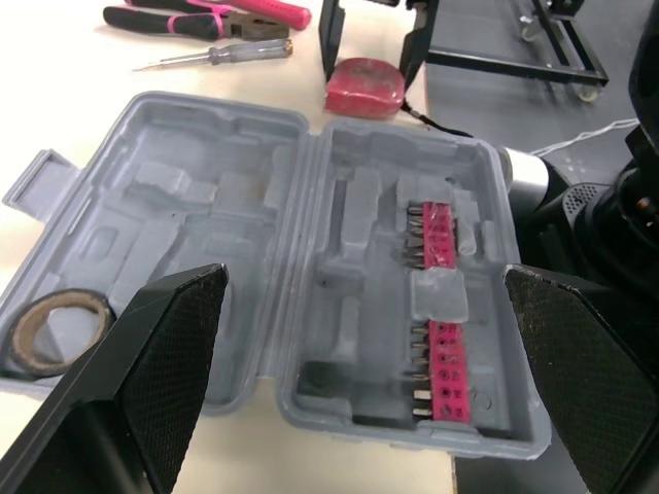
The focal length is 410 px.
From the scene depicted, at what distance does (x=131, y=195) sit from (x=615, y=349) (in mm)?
240

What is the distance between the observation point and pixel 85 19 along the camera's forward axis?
35.0cm

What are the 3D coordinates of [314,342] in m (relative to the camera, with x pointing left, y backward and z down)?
(0.008, -0.193, 0.045)

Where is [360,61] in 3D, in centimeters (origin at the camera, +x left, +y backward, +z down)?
(-2.4, -32.2, -14.9)

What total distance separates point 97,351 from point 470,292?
0.633 feet

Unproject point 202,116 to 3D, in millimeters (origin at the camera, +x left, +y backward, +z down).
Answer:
(85, -268, -87)

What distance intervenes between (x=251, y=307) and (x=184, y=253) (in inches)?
1.93

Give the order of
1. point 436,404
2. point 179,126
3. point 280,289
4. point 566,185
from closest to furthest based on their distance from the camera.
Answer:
point 436,404, point 280,289, point 179,126, point 566,185

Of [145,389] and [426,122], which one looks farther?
[426,122]

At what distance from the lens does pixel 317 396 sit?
18.0 centimetres

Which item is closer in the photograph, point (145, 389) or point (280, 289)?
point (145, 389)

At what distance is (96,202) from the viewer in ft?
0.75

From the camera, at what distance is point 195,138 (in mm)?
272

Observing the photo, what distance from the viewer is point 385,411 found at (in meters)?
0.18

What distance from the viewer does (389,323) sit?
0.678 ft

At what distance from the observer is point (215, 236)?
0.743 ft

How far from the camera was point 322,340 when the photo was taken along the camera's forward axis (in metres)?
0.20

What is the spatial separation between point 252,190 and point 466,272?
13.3 centimetres

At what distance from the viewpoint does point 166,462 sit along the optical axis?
0.07 meters

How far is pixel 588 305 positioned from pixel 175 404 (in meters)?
0.07

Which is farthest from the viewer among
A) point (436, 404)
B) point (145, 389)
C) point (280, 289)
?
point (280, 289)

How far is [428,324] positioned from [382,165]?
0.12 meters

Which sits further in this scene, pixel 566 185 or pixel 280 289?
pixel 566 185
